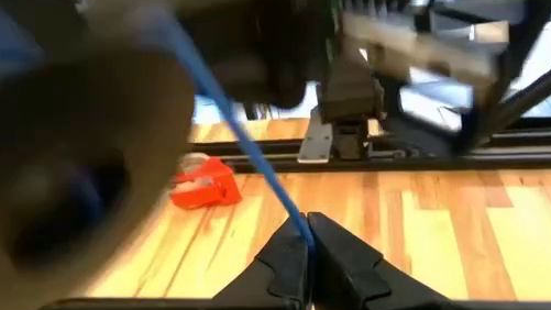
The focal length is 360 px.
Q: Depth of the spot at (72, 54) from the viewer (millimeters)?
A: 83mm
Q: Depth of the spot at (546, 210) from the viewer (millimeters)?
A: 421mm
Q: Depth of the spot at (305, 163) from the viewer (millimeters)?
A: 560mm
Q: Depth of the spot at (520, 272) from the viewer (millimeters)?
A: 364mm
Q: Depth of the spot at (548, 188) from the viewer (millimeters)?
A: 447mm
